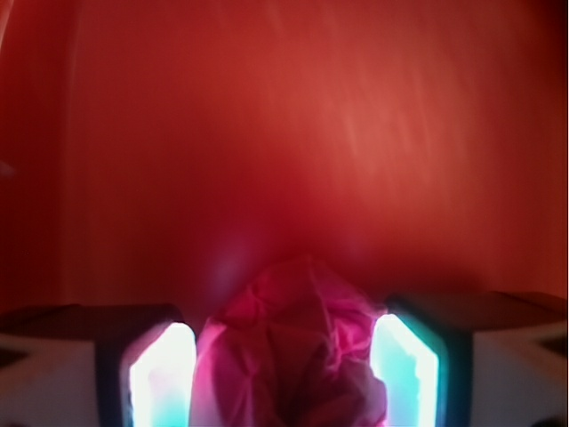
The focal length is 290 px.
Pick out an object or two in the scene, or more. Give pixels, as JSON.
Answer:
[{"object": "red paper", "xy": [293, 348]}]

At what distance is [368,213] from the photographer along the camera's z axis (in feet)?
0.264

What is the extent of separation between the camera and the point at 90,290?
0.296 ft
